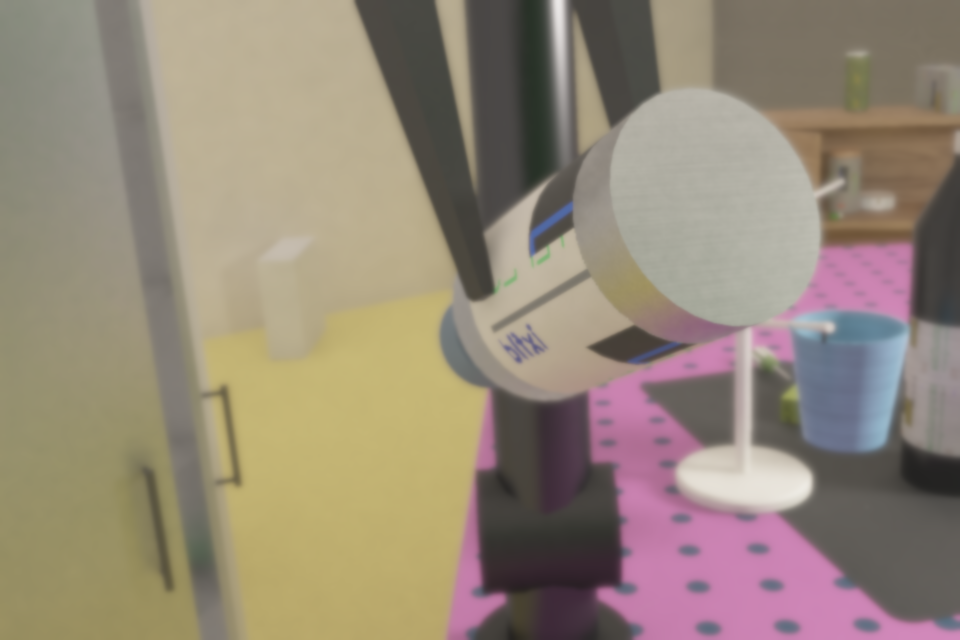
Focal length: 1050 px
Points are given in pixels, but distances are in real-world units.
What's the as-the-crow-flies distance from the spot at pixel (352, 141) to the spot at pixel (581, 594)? 3891 mm
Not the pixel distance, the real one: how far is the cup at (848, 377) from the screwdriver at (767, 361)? 451 mm
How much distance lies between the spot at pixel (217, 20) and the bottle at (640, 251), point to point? 4130 mm
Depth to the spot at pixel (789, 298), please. 208 mm
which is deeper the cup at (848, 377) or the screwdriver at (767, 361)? the screwdriver
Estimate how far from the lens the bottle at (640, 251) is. 196 mm
